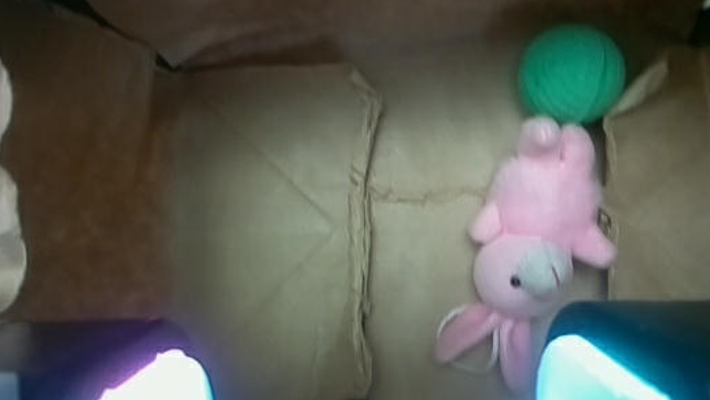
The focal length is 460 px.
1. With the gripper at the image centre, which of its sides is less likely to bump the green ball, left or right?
Left.
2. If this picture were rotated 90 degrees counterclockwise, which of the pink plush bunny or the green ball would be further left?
The green ball.
